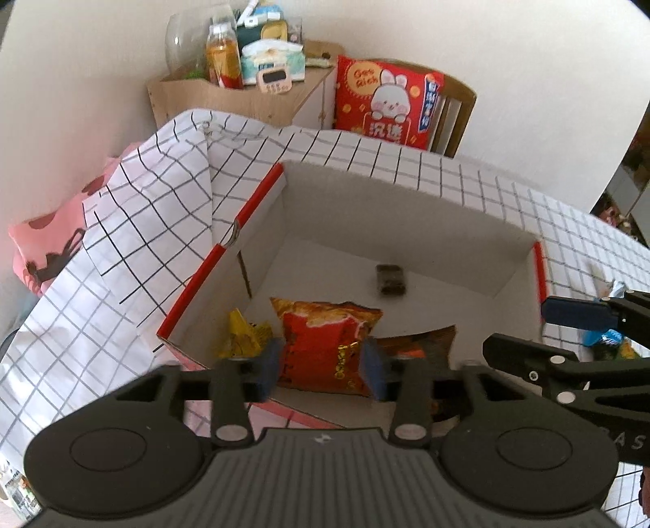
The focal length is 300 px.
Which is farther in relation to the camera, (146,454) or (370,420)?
(370,420)

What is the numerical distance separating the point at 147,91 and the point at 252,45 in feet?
0.88

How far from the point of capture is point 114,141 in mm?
469

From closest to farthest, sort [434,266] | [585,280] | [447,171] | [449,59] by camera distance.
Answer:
[434,266], [585,280], [447,171], [449,59]

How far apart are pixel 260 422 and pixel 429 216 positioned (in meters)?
0.25

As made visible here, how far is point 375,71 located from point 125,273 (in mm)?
874

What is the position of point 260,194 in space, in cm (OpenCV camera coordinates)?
(-5.5, -6.8, 25.9)

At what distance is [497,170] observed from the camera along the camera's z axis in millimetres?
1043

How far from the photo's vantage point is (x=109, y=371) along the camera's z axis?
245 mm

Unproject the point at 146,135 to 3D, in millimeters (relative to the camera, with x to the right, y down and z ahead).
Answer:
(-396, -307, 552)

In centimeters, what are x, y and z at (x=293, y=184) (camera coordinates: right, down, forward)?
(-3.1, -9.0, 30.5)

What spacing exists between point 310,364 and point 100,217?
35.3cm

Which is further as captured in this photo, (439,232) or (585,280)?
(585,280)

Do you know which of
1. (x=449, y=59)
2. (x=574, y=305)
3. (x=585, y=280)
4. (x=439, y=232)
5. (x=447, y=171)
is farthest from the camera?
(x=449, y=59)

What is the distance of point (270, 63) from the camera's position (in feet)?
1.87

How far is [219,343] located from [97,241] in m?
0.23

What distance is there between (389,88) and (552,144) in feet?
2.30

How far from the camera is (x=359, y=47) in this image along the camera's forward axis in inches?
32.67

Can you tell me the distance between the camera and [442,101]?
0.85m

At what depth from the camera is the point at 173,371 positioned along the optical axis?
0.09 meters

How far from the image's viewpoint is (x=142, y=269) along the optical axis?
32.0 centimetres

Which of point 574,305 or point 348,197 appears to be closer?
point 574,305

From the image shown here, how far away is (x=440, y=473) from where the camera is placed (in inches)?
1.72
